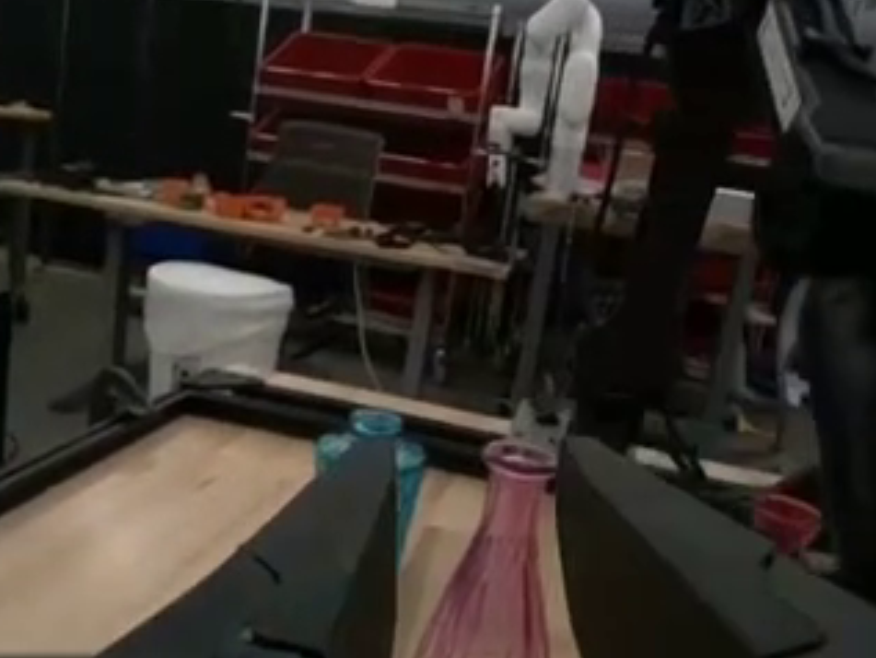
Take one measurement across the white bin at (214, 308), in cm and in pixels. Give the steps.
True size ≈ 40.8 cm
Opposite edges: (147, 330), (283, 330)
Size in the image = 283 − 147 = 136 px
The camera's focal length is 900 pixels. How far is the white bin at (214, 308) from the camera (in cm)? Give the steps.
Depth = focal length × true size ÷ size in the image = 900 × 40.8 ÷ 136 = 270.0 cm
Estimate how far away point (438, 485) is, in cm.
72.4
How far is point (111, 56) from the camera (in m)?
4.502
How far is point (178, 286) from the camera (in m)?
2.635
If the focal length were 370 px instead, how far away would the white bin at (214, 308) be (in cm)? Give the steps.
Depth = focal length × true size ÷ size in the image = 370 × 40.8 ÷ 136 = 111.0 cm
